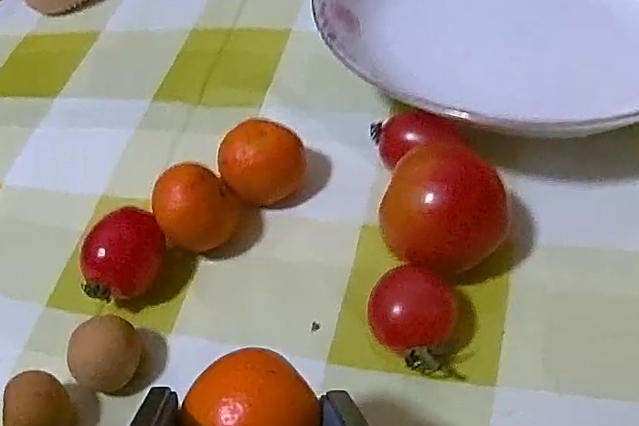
### If I stand where the camera is, which way do I move my hand to go from the red tomato at (122,251) to the small tomato at (413,309), left or right?
Right.

### If this photo were turned upside down, which would then appear lower in it: the orange at (249,419) or the small tomato at (413,309)?
The small tomato.

### If the orange at (249,419) and the red tomato at (122,251) swapped places, which way would the red tomato at (122,251) have to move across the image, right or left?
Right.

### Turned upside down by a half turn, would the image show the white floral plate at (523,26) in its right half?
No.

